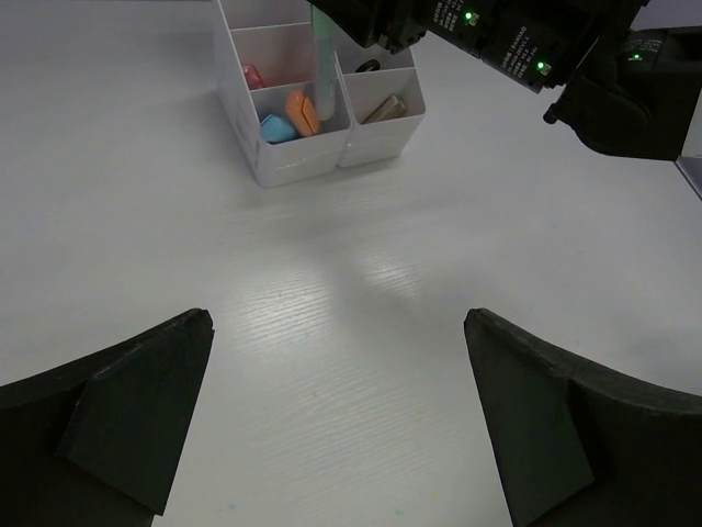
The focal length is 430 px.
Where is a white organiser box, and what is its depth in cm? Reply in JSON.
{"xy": [264, 33], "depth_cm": 39.3}
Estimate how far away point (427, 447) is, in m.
0.39
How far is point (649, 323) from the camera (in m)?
0.52
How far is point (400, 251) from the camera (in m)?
0.46
